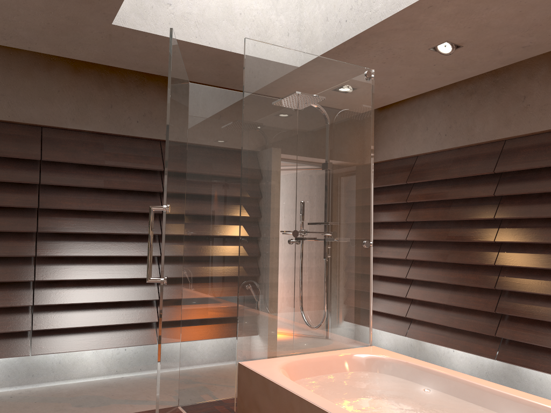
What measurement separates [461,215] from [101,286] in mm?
3157

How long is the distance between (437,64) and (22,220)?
3430mm

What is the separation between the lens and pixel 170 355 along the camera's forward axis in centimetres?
270

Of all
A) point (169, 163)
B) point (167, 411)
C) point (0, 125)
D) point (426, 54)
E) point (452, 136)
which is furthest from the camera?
point (452, 136)

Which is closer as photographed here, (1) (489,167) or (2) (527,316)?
(2) (527,316)

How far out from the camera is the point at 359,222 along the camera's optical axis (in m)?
2.88

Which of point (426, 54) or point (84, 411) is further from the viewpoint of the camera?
point (426, 54)

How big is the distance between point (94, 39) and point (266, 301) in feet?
7.33

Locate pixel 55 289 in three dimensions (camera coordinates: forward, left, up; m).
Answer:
(3.81, 1.75, -0.66)

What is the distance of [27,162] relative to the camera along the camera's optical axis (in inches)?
149

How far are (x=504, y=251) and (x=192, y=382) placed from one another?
104 inches

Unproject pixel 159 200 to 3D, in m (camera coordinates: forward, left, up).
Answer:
(4.26, 1.04, 0.06)

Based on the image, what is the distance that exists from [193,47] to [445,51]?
1810mm

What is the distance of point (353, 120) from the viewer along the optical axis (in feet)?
9.48

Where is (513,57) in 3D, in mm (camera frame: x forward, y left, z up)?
(3522, -1757, 1098)

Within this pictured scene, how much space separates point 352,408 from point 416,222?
9.89 ft

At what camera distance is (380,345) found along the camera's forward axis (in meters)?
5.24

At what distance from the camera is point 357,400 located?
213cm

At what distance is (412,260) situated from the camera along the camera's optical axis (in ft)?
15.7

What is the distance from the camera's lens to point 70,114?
3.94 m

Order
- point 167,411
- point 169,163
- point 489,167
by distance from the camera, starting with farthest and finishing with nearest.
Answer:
1. point 489,167
2. point 167,411
3. point 169,163

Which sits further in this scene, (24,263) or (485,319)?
(485,319)

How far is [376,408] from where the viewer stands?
203 centimetres
